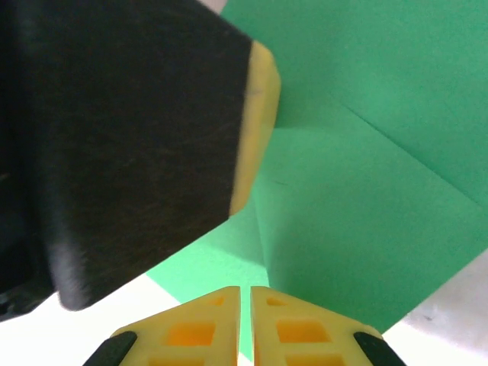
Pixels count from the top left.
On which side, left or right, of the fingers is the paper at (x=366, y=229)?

right

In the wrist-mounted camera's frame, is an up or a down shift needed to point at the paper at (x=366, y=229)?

up

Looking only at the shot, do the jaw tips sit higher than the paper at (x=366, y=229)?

no

